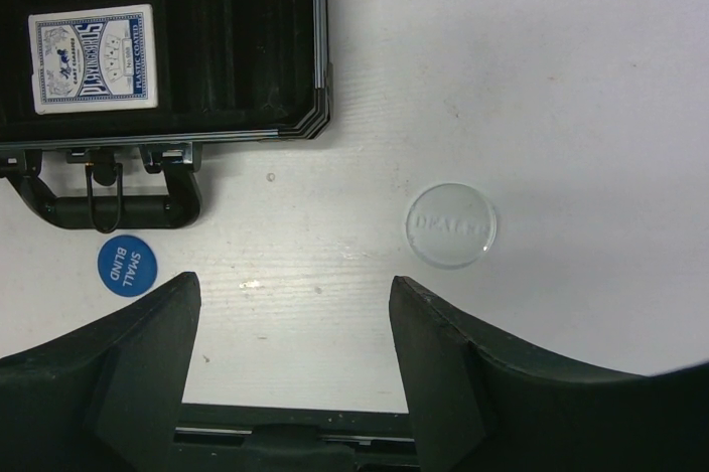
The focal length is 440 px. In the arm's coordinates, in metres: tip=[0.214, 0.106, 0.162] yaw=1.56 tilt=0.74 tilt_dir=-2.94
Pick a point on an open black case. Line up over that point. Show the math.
Open black case: at (261, 49)
Where the gripper would land: (339, 222)
Error right in the picture ≈ -0.049 m
Error up in the picture ≈ 0.111 m
Picture right, in the arm's axes = (cos(yaw), sin(yaw)) = (cos(1.56), sin(1.56)) = (0.011, 1.000)
Picture up, in the arm's axes = (-sin(yaw), cos(yaw)) = (-1.000, 0.011)
Move = error right × picture right + error up × picture up = -0.049 × (0.011, 1.000) + 0.111 × (-1.000, 0.011) = (-0.112, -0.048) m
New position = tip + move = (0.214, 0.106) + (-0.112, -0.048) = (0.102, 0.058) m
Distance to move = √((-0.112)² + (-0.048)²) = 0.122 m
Lined up before the move (within 0.02 m)? 0.122 ≥ 0.02, so no
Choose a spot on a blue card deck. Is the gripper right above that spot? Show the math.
Blue card deck: at (93, 59)
Where the gripper would land: (339, 222)
Error right in the picture ≈ -0.163 m
Error up in the picture ≈ 0.108 m
Picture right, in the arm's axes = (cos(yaw), sin(yaw)) = (cos(1.56), sin(1.56)) = (0.011, 1.000)
Picture up, in the arm's axes = (-sin(yaw), cos(yaw)) = (-1.000, 0.011)
Move = error right × picture right + error up × picture up = -0.163 × (0.011, 1.000) + 0.108 × (-1.000, 0.011) = (-0.110, -0.162) m
New position = tip + move = (0.214, 0.106) + (-0.110, -0.162) = (0.104, -0.056) m
Distance to move = √((-0.110)² + (-0.162)²) = 0.196 m
Lined up (within 0.02 m)? 0.196 ≥ 0.02, so no
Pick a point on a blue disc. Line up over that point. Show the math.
Blue disc: at (125, 265)
Where the gripper would land: (339, 222)
Error right in the picture ≈ -0.164 m
Error up in the picture ≈ -0.038 m
Picture right, in the arm's axes = (cos(yaw), sin(yaw)) = (cos(1.56), sin(1.56)) = (0.011, 1.000)
Picture up, in the arm's axes = (-sin(yaw), cos(yaw)) = (-1.000, 0.011)
Move = error right × picture right + error up × picture up = -0.164 × (0.011, 1.000) + (-0.038) × (-1.000, 0.011) = (0.036, -0.164) m
New position = tip + move = (0.214, 0.106) + (0.036, -0.164) = (0.250, -0.058) m
Distance to move = √(0.036² + (-0.164)²) = 0.168 m
Lined up before the move (within 0.02 m)? 0.168 ≥ 0.02, so no
